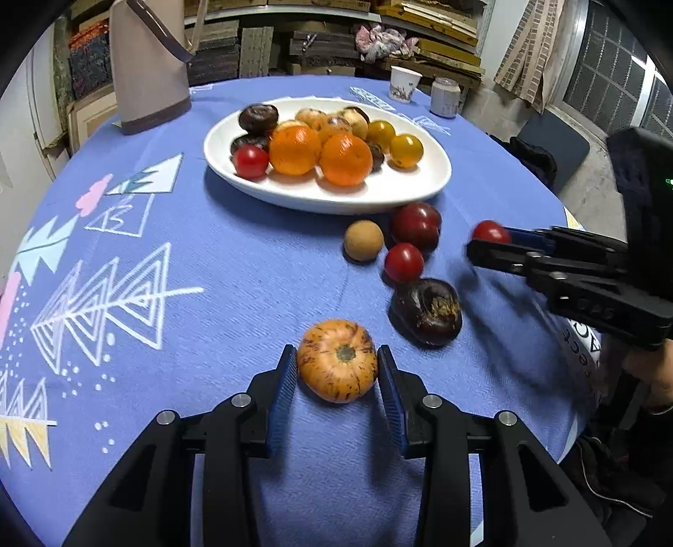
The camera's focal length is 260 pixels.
Operator: Does the dark red plum fail to be farther from the camera than the paper cup? Return JSON.
Robot: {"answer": "yes"}
Operator: A list sorted from nearest to farthest from the camera puts the small red tomato at (x=404, y=262) before the orange speckled fruit at (x=337, y=360). Is that order correct or wrong? Return JSON.
Robot: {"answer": "wrong"}
